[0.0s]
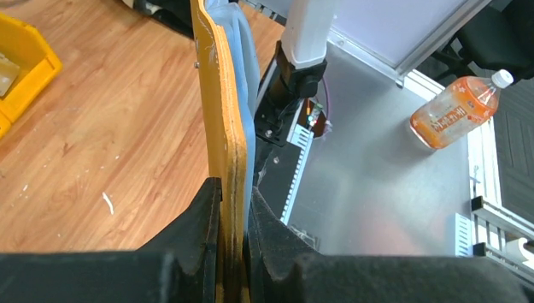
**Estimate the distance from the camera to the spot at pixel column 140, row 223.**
49.9 cm

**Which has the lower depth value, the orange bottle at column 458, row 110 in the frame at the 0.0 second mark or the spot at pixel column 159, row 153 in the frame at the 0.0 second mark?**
the spot at pixel column 159, row 153 in the frame at the 0.0 second mark

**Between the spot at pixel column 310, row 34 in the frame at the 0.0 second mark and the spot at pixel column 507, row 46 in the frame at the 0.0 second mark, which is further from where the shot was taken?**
the spot at pixel column 507, row 46 in the frame at the 0.0 second mark

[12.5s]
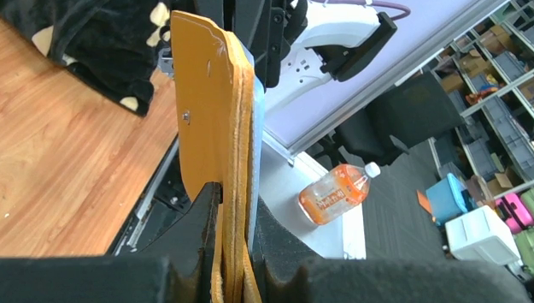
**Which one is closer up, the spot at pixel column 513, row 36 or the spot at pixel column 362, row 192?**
the spot at pixel column 362, row 192

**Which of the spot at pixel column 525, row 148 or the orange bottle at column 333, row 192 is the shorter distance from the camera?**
the orange bottle at column 333, row 192

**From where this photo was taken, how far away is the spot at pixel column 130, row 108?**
70.1 cm

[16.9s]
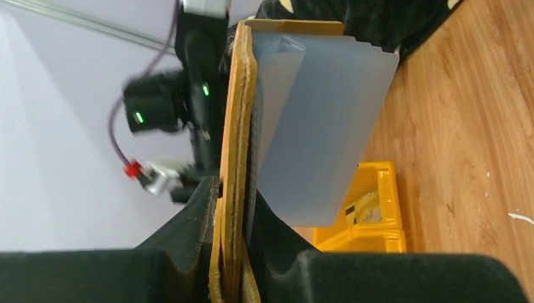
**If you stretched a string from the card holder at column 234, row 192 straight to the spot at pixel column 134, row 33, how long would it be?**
110.5 cm

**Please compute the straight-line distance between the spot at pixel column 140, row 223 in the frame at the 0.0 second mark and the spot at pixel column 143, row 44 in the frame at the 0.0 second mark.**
32.9 cm

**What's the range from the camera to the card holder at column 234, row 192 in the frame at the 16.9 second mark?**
8.8 cm

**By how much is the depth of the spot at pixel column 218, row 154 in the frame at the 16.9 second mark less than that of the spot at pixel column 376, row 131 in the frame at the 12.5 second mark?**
221.1 cm

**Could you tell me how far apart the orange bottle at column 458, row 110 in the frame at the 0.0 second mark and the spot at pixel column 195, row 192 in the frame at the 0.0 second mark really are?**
53.4 cm

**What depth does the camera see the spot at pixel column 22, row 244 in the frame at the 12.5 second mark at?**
45.0 cm

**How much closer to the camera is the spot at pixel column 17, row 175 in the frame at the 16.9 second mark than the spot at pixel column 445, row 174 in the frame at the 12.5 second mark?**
376.3 cm

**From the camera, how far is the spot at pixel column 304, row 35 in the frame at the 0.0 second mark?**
51.5 cm

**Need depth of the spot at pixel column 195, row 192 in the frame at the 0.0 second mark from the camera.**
55.7 cm

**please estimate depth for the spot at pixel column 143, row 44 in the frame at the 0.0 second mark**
64.5 cm

